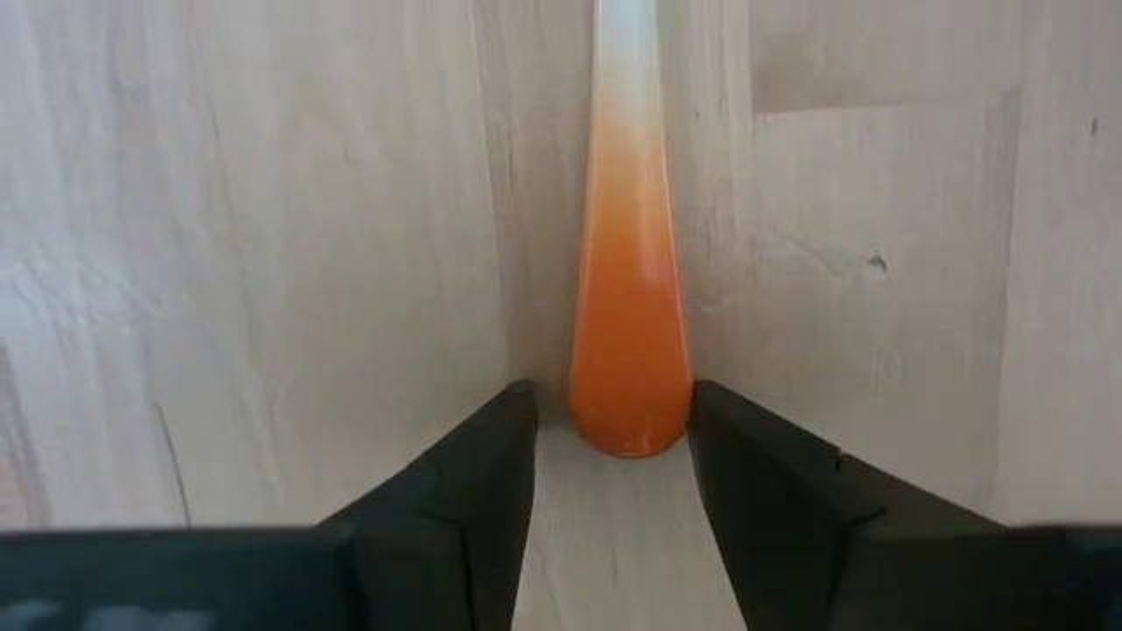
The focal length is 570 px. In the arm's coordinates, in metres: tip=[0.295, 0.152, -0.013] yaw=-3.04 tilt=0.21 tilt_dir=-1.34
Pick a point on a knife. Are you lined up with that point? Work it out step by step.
Knife: pixel (626, 333)
Where the gripper would land: (611, 412)
Gap right in the picture ≈ 0.002 m
Gap up in the picture ≈ 0.016 m
Picture right, in the arm's axes = (cos(yaw), sin(yaw)) = (cos(-3.04), sin(-3.04)) = (-0.995, -0.101)
Picture up, in the arm's axes = (-sin(yaw), cos(yaw)) = (0.101, -0.995)
Move = gap right × picture right + gap up × picture up = 0.002 × (-0.995, -0.101) + 0.016 × (0.101, -0.995) = (0.000, -0.016) m
New position = tip + move = (0.295, 0.152) + (0.000, -0.016) = (0.295, 0.136) m
Distance to move = √(0.000² + (-0.016)²) = 0.016 m
Lined up (within 0.02 m)? 0.016 < 0.02, so yes
